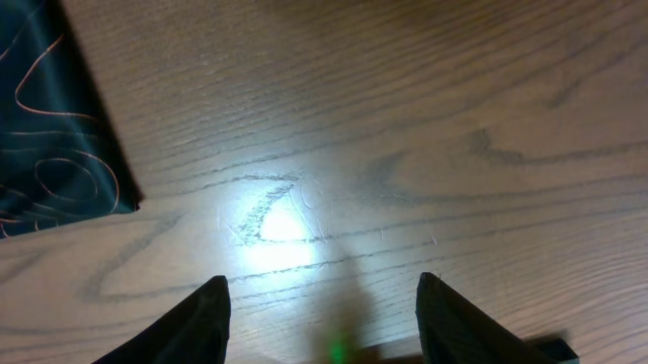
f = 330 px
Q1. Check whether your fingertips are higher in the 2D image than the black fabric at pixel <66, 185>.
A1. No.

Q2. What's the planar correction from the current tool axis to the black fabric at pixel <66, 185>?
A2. 17.4 cm to the left, 2.4 cm down.

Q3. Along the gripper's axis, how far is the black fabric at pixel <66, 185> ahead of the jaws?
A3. 12.6 cm.

